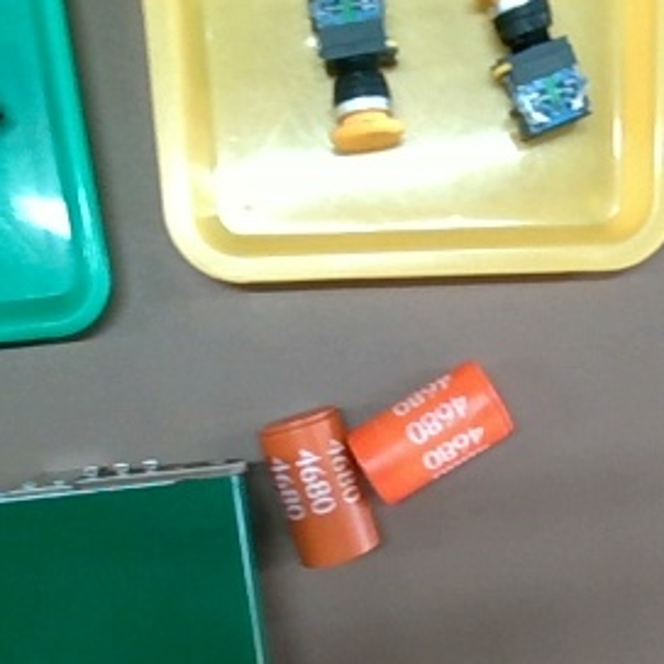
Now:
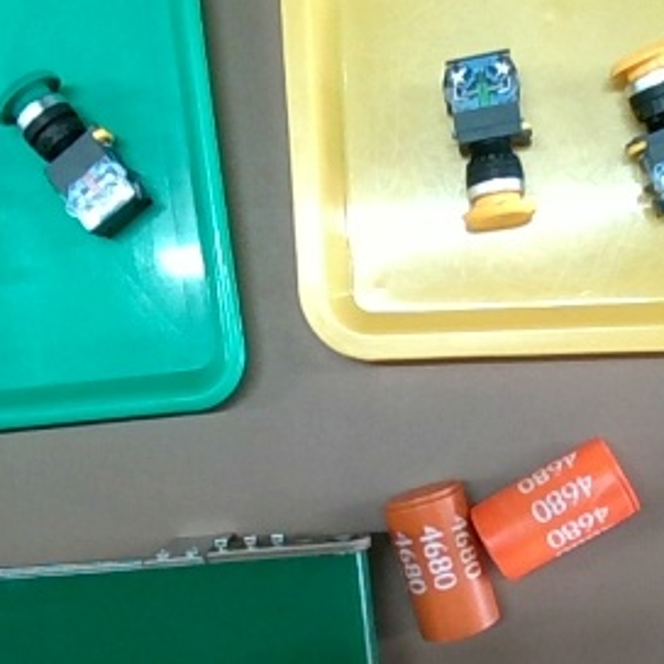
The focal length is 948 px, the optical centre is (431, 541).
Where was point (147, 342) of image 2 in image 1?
[3, 267]
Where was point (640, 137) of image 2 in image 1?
[504, 59]
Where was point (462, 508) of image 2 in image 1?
[338, 433]
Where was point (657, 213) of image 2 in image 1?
[523, 136]
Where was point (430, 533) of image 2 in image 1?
[307, 457]
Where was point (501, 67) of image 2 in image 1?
out of view
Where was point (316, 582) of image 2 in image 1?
[192, 509]
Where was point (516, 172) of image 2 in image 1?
[383, 91]
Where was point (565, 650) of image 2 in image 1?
[444, 574]
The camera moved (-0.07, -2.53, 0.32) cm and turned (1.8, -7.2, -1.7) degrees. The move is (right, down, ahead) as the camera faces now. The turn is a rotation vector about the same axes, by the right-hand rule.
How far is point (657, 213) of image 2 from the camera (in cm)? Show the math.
Same point in image 1: (523, 136)
Lens distortion: small
With the camera's turn undone = (523, 136) rotated by (-1.8, 7.2, 1.7) degrees = (655, 167)
Parallax in y = 167 − 213 = -46 px
Pixels from centre = 167 − 541 = -374 px
Depth = (focal length × move down − pixels from centre × move ahead) ÷ parallax = (948 × (-2.53) − (-374) × 0.32) ÷ (-46) = (-2398.44 − (-119.68)) ÷ (-46) = -2278.76 ÷ (-46) = 49.5 cm
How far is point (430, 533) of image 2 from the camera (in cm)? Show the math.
Same point in image 1: (307, 457)
Lens distortion: small
With the camera's turn undone = (307, 457) rotated by (-1.8, 7.2, 1.7) degrees = (429, 486)
Parallax in y = 486 − 533 = -47 px
Pixels from centre = 486 − 541 = -55 px
Depth = (focal length × move down − pixels from centre × move ahead) ÷ parallax = (948 × (-2.53) − (-55) × 0.32) ÷ (-47) = (-2398.44 − (-17.6)) ÷ (-47) = -2380.84 ÷ (-47) = 50.7 cm
